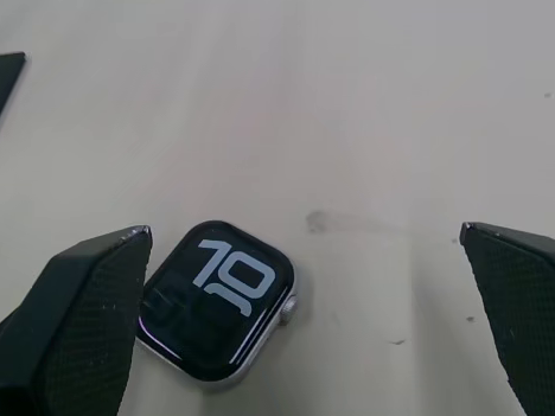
Q: Point [325, 230] and point [197, 311]: distance, in centimeters? Leave out the unit.
A: 4.5
Q: Where along the depth axis is point [11, 58], counting from the camera, in centimeters? Leave out the unit.
A: 20.9
Q: How much extra depth does point [325, 230] have over point [517, 394], in centimeters? Leave out the unit.
A: 5.5
Q: I want to know how far point [11, 58] is from point [517, 394]. (in centimeters) Leave out the unit.
A: 23.0
Q: How far from the camera would you say point [197, 311] is, in centimeters? Leave out the unit.
A: 11.8
